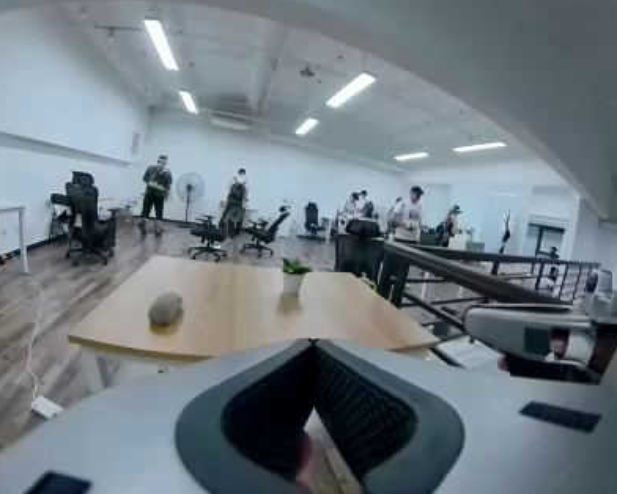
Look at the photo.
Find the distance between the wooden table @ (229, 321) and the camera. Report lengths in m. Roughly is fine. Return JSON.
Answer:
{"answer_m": 0.76}
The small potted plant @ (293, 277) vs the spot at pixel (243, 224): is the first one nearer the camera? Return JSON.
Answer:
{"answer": true}
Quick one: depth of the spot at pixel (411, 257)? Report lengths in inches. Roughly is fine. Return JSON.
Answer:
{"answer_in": 47}
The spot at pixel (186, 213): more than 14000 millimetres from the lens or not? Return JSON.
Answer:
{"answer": false}
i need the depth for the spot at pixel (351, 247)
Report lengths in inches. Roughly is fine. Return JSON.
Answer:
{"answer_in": 90}
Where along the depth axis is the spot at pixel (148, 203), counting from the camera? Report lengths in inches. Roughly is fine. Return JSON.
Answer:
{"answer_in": 160}
